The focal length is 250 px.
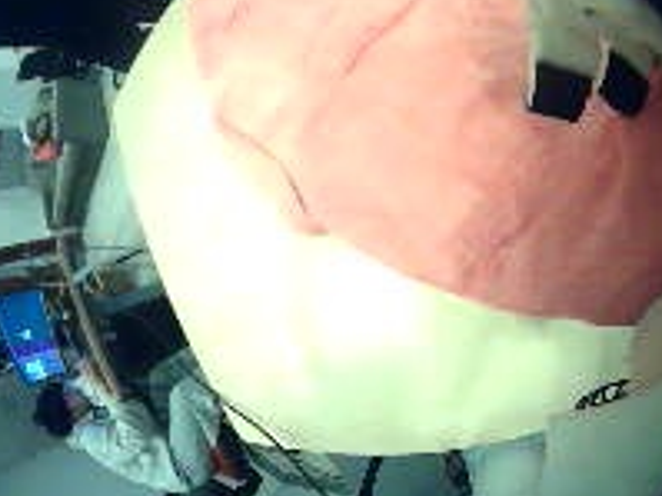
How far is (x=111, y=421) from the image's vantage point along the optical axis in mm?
650

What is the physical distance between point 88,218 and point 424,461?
4.299 metres

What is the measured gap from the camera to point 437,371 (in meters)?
0.212

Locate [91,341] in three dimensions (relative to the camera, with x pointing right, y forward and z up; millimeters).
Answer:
(-912, 646, -366)

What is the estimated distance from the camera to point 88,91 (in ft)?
5.579

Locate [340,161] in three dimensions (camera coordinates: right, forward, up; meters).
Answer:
(0.008, 0.174, 0.062)

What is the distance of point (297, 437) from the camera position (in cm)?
30.6

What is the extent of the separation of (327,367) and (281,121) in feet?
0.828

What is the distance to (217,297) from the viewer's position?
31.8 cm

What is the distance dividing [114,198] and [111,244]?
2.026 ft

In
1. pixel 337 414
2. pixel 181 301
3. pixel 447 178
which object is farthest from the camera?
pixel 181 301

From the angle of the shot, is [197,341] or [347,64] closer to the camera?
[347,64]

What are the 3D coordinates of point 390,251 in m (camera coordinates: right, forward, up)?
(0.041, 0.172, -0.002)

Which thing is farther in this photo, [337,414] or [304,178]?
[337,414]

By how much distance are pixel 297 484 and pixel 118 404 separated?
1597 mm

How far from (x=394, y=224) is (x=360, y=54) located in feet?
0.381

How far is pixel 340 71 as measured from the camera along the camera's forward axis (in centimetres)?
15.5

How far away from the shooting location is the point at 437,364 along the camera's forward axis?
21.2 centimetres

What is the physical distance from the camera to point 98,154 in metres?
1.936

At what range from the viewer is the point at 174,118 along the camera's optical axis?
0.971 feet

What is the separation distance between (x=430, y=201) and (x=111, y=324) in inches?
86.35

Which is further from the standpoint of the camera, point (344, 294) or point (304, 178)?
point (344, 294)

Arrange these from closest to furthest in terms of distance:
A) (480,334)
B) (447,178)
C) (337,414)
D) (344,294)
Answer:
(447,178), (480,334), (344,294), (337,414)
